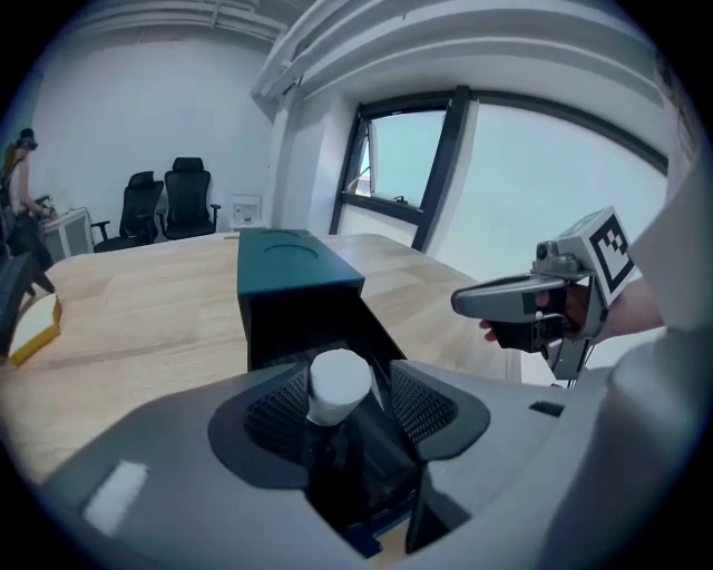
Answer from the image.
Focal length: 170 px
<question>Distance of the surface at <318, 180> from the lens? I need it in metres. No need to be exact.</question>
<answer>1.31 metres</answer>
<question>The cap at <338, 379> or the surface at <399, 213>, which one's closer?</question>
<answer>the cap at <338, 379></answer>
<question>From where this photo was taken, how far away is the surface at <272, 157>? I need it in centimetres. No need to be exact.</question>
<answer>144 centimetres</answer>
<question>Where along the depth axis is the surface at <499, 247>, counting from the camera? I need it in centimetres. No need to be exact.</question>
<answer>76 centimetres</answer>
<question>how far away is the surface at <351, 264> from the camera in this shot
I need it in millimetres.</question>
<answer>439 millimetres</answer>
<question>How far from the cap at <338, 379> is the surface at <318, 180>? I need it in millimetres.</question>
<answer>1566 millimetres</answer>
